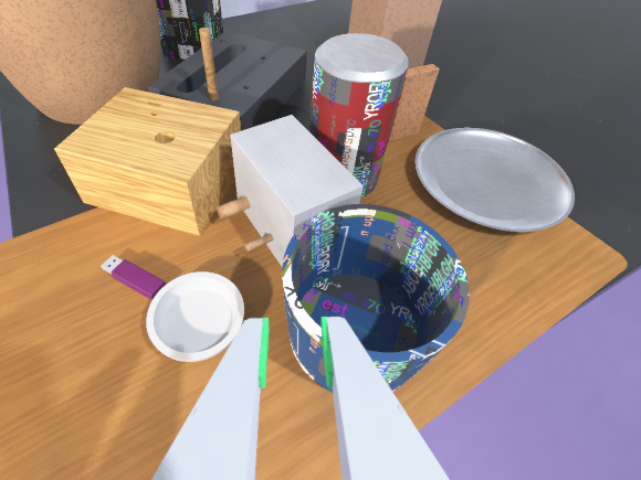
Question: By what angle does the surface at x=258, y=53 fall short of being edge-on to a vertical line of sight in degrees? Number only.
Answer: 89

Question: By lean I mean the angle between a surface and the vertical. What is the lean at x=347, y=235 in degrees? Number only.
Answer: 4

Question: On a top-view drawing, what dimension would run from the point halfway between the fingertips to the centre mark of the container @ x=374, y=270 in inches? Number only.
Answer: 3.1

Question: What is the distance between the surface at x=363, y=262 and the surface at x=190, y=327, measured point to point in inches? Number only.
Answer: 5.0

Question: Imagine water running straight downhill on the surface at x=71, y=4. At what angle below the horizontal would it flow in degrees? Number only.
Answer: 90

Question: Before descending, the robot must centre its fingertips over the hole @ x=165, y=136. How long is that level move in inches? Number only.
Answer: 8.6

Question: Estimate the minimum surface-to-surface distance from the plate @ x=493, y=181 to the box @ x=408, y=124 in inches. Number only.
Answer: 0.8

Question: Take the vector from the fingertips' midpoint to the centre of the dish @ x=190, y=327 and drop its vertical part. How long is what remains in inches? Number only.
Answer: 3.7

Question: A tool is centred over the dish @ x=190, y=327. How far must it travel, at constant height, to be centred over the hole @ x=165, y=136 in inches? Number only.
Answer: 5.2

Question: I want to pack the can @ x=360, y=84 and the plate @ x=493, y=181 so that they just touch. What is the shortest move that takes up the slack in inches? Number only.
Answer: 1.3

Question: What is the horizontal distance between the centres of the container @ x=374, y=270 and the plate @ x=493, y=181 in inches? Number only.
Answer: 8.0

